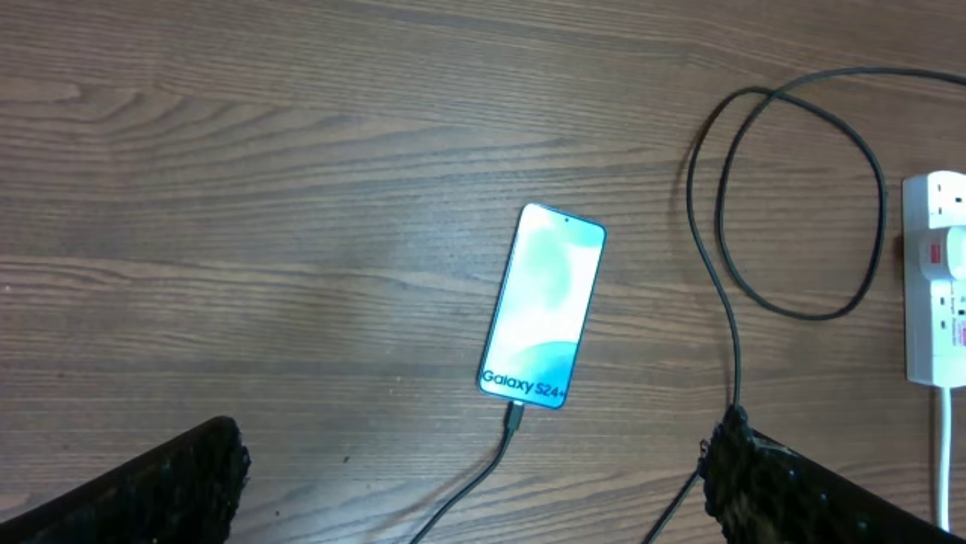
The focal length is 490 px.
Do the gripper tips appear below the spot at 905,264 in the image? Yes
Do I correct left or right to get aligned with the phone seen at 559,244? Right
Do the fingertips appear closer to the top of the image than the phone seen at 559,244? No
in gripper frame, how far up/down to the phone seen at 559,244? 8.5 centimeters down
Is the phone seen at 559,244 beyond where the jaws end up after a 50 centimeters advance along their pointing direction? No
